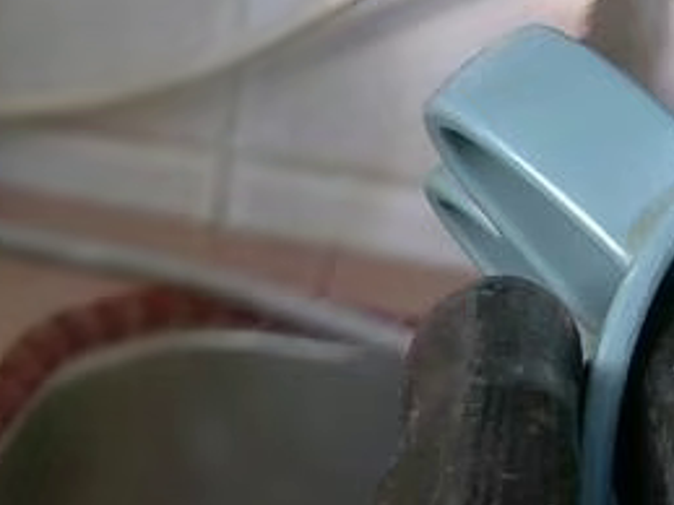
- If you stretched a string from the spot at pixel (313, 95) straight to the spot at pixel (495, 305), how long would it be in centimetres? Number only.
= 42.2
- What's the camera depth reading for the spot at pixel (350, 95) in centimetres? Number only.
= 48.9
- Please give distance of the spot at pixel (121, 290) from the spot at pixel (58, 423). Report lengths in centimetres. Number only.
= 6.8
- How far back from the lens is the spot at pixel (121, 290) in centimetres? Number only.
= 45.2
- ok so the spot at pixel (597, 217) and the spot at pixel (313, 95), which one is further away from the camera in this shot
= spot at pixel (313, 95)
